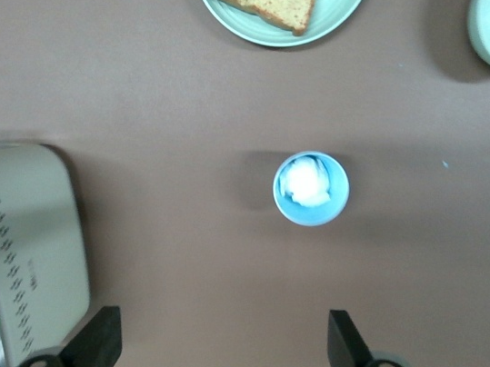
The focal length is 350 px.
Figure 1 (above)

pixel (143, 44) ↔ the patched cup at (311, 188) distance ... 26.0 centimetres
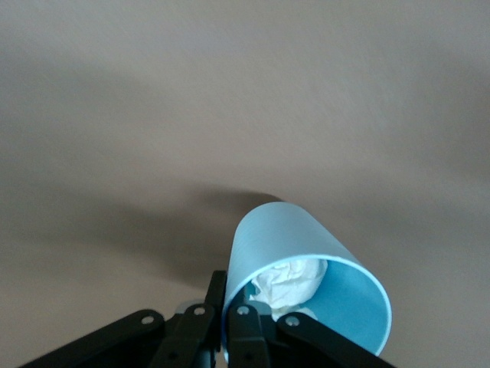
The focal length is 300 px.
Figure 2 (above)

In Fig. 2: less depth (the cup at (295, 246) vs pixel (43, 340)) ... the cup at (295, 246)
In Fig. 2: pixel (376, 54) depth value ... 17.5 centimetres
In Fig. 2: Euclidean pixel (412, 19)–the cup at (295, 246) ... 15.0 centimetres
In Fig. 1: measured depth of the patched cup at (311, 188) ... 41.4 centimetres
